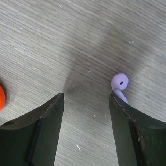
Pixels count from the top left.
<question>Gripper aimed at the loose purple earbud near (120, 84), within 20 millimetres?</question>
<answer>no</answer>
<question>tcp to the loose purple earbud near (120, 84) along the approach axis, how far</question>
<answer>5 millimetres</answer>
